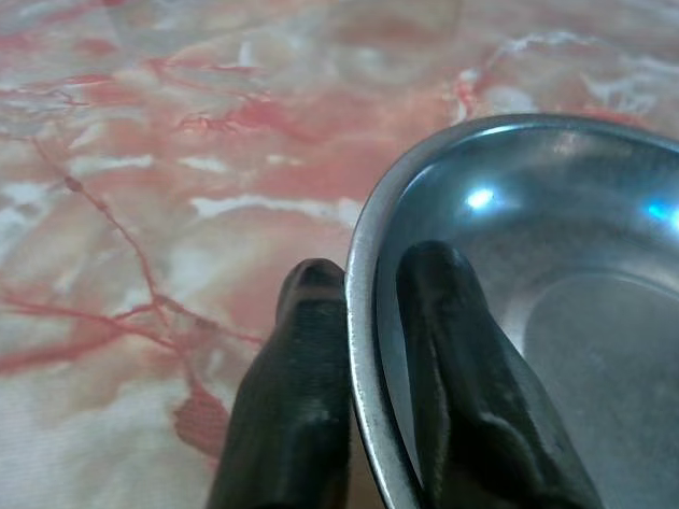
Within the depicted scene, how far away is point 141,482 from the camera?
0.386 feet

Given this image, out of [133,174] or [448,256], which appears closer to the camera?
[448,256]

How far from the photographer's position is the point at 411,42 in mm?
286

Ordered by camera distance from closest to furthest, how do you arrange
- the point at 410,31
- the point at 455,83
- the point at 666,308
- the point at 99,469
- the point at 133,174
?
the point at 99,469 < the point at 666,308 < the point at 133,174 < the point at 455,83 < the point at 410,31

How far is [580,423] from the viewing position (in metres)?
0.120

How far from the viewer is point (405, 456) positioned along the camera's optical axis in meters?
0.070

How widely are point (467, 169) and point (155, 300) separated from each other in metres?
0.117

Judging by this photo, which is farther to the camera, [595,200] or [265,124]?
[265,124]

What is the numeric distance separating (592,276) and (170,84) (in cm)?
23.1

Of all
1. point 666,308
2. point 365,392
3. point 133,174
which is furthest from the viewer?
point 133,174

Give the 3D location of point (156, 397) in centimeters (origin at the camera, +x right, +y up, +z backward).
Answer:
(-5.6, -4.4, -13.3)

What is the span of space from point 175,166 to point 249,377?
0.158 metres

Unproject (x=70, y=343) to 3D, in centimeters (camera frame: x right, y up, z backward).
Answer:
(-8.8, -2.9, -14.3)

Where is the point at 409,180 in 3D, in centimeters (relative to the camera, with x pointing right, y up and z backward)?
(2.0, 2.1, -12.4)

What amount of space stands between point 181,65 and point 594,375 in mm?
261

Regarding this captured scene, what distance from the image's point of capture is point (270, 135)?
21.7cm

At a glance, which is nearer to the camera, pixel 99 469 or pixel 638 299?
pixel 99 469

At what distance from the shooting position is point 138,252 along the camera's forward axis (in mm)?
168

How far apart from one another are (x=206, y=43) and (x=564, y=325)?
0.860ft

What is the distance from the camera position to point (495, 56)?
0.278m

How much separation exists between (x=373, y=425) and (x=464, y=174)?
100mm

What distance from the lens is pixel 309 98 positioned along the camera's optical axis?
0.787 feet

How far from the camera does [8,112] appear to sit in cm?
22.5
